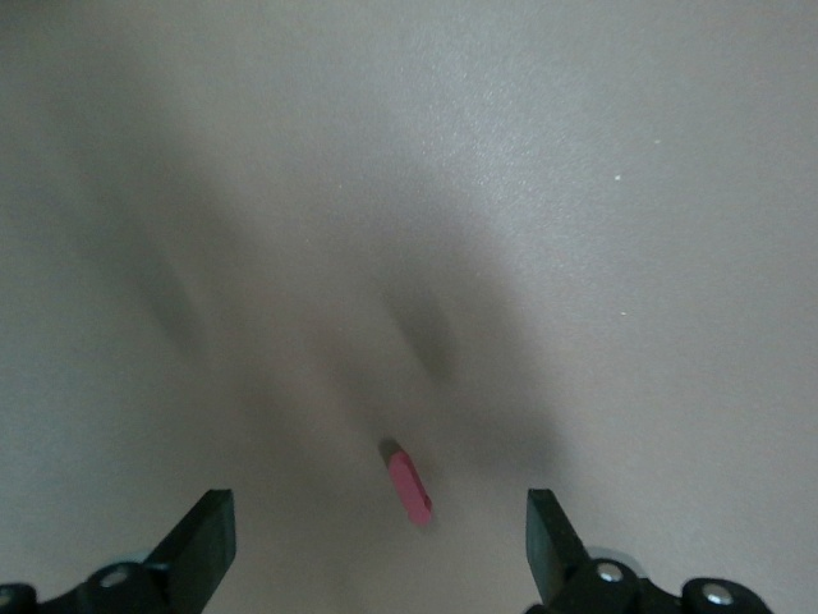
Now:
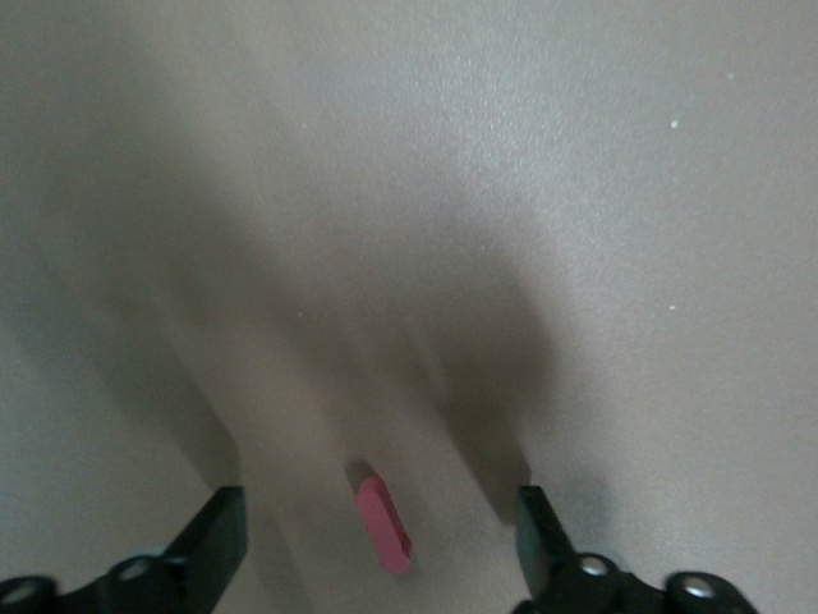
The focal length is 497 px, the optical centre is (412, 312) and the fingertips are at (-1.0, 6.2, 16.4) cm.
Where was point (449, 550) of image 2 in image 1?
[462, 506]
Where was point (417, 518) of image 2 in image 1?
[435, 482]
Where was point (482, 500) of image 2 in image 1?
[487, 466]
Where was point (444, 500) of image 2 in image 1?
[456, 467]
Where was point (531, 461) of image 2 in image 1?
[522, 435]
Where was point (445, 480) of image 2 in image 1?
[456, 452]
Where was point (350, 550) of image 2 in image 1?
[384, 510]
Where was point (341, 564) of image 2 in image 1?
[377, 521]
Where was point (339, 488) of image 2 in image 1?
[371, 461]
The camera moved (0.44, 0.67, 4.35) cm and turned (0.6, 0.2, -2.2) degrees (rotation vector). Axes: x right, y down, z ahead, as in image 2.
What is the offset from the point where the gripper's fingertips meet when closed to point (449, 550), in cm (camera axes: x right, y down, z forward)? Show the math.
Same point in image 1: (462, 506)
Lens distortion: small
Without the rotation = (462, 506) rotated by (-0.6, -0.2, 2.2) degrees = (453, 514)
Shift in y = 514 − 550 = -36 px
Pixels from centre = 514 − 312 = 202 px
Depth = (focal length × move down − pixels from centre × move ahead) / shift = (497 × 0.67 − 202 × 4.35) / (-36) = (332.99 − 878.7) / (-36) = -545.71 / (-36) = 15.2 cm
Right of the camera = (x − centre x) × depth / focal length = (449 − 412) × 15.2 / 497 = 1.1 cm
Down from the camera = (y − centre y) × depth / focal length = (550 − 312) × 15.2 / 497 = 7.3 cm
Offset = (right, down, depth) − fingertips = (1.1, 7.3, 15.2) − (-1.0, 6.2, 16.4) = (2.1, 1.1, -1.2) cm
Between the fingers? maybe
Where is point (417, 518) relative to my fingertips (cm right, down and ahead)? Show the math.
Same point in image 1: (435, 482)
Lens distortion: small
Without the rotation = (435, 482) rotated by (-0.6, -0.2, 2.2) degrees = (427, 489)
Shift in y = 489 − 518 = -29 px
Pixels from centre = 489 − 312 = 177 px
Depth = (focal length × move down − pixels from centre × move ahead) / shift = (497 × 0.67 − 177 × 4.35) / (-29) = (332.99 − 769.95) / (-29) = -436.96 / (-29) = 15.1 cm
Right of the camera = (x − centre x) × depth / focal length = (417 − 412) × 15.1 / 497 = 0.2 cm
Down from the camera = (y − centre y) × depth / focal length = (518 − 312) × 15.1 / 497 = 6.3 cm
Offset = (right, down, depth) − fingertips = (0.2, 6.3, 15.1) − (-1.0, 6.2, 16.4) = (1.2, 0.1, -1.3) cm
Between the fingers? yes
